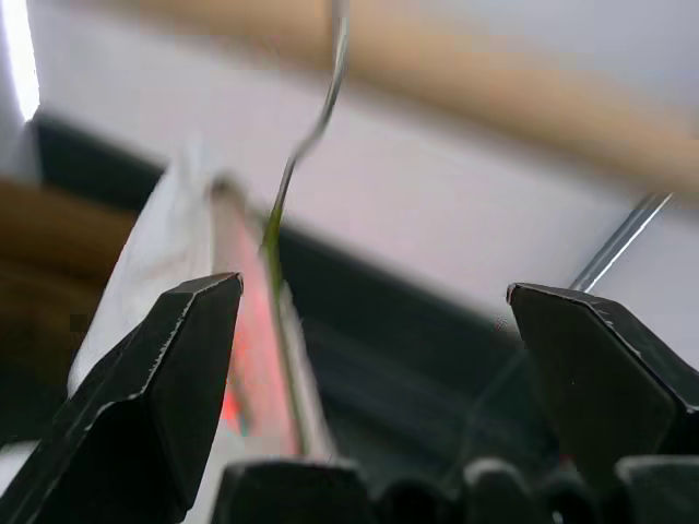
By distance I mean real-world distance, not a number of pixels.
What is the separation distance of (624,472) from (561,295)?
41 millimetres

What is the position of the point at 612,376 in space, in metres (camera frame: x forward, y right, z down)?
(0.069, 0.043, 0.019)

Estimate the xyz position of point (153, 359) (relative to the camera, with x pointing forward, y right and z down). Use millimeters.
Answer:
(64, -28, 15)

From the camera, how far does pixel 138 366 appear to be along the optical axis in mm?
62

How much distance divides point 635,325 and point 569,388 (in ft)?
0.05

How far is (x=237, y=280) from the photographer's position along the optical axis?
111 millimetres

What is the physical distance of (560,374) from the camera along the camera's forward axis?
3.24 inches

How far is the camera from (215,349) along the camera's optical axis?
0.282ft

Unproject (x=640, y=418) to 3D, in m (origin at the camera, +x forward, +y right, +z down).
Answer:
(0.064, 0.044, 0.024)

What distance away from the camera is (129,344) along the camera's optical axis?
67 millimetres

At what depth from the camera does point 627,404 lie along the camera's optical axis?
0.216ft

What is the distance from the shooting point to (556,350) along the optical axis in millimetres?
84

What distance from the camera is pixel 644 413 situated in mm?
63

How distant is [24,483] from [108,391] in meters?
0.01

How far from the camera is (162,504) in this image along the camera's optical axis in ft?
0.21
